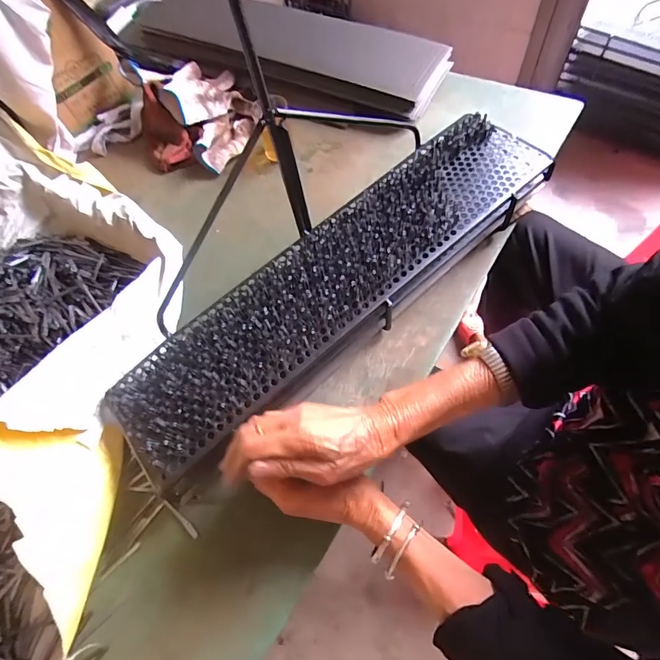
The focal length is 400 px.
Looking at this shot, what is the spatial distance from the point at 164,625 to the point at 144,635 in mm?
20

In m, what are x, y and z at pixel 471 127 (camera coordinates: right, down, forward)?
(0.189, -0.271, 0.534)

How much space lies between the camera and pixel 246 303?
0.46 metres

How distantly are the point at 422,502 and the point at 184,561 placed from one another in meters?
0.70

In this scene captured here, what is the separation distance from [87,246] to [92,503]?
38.4 cm

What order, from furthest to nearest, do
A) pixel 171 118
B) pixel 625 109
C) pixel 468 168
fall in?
pixel 625 109 → pixel 171 118 → pixel 468 168

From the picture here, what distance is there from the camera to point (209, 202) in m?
0.66

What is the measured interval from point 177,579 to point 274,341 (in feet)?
0.88

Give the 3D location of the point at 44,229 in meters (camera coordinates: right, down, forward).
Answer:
(-0.444, -0.157, 0.623)

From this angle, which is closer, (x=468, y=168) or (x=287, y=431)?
(x=287, y=431)

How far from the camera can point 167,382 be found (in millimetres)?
428

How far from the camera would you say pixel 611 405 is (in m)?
0.38

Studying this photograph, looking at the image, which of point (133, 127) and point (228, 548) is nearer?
point (228, 548)

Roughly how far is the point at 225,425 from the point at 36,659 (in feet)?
0.92

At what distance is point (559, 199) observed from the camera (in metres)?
1.35

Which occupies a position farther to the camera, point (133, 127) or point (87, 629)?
point (133, 127)

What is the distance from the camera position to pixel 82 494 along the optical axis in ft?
1.31

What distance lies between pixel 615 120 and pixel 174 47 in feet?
4.33

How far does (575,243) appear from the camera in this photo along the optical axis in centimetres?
60.8

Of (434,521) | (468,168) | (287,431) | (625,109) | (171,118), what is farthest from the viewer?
(625,109)

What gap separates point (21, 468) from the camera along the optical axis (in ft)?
1.23

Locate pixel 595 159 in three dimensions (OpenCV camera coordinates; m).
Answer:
(0.883, -0.565, 1.331)

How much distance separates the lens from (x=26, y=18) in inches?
23.75
